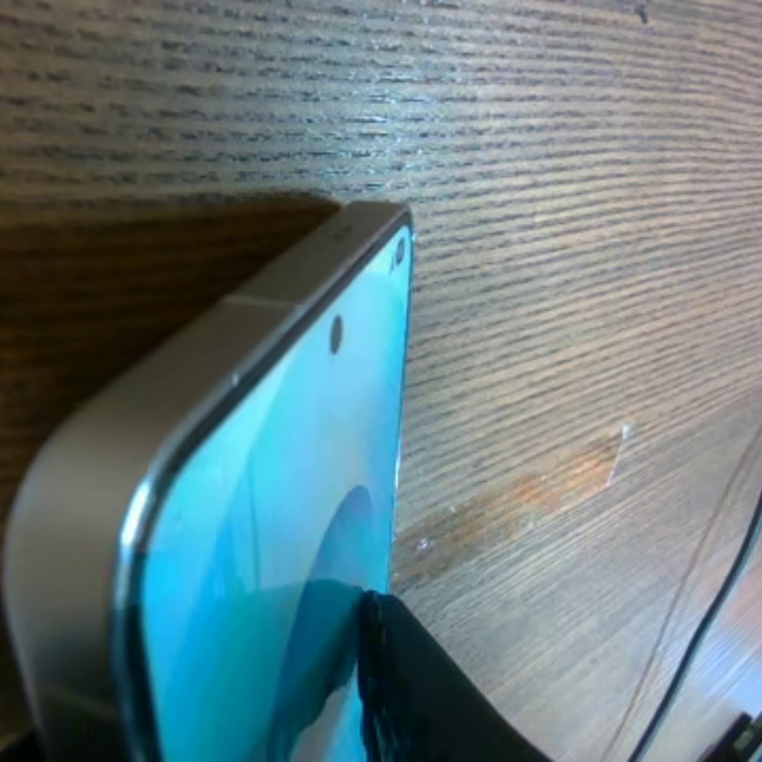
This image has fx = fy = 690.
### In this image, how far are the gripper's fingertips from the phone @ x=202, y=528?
5 centimetres

